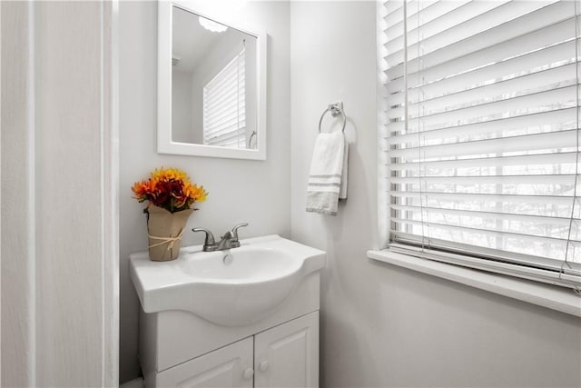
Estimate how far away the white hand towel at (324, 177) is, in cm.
109.5
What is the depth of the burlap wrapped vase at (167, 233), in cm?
93.5
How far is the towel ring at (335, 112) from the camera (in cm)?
113.4
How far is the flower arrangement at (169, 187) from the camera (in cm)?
91.9
